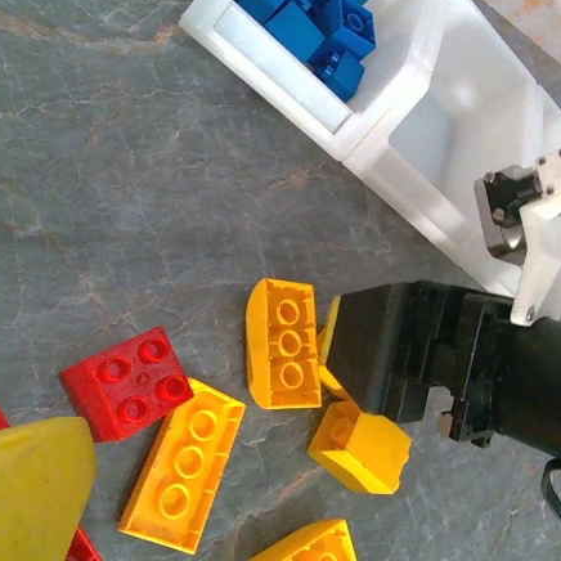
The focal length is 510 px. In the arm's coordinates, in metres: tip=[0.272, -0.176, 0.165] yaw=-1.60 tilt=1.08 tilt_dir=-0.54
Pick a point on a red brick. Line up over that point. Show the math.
Red brick: pixel (131, 381)
Spot straight below the gripper: (81, 463)
Error right in the picture ~ 0.001 m
Error up in the picture ~ 0.027 m
Picture right, in the arm's axes = (cos(yaw), sin(yaw)) = (cos(-1.60), sin(-1.60)) = (-0.029, -1.000)
Picture up, in the arm's axes = (-sin(yaw), cos(yaw)) = (1.000, -0.029)
Move = error right * picture right + error up * picture up = 0.001 * (-0.029, -1.000) + 0.027 * (1.000, -0.029) = (0.027, -0.002) m
Target = tip + move = (0.272, -0.176) + (0.027, -0.002) = (0.299, -0.178) m
Length of the move = sqrt(0.027**2 + (-0.002)**2) = 0.027 m
Lined up to begin with (within 0.02 m)? 0.027 >= 0.02, so no
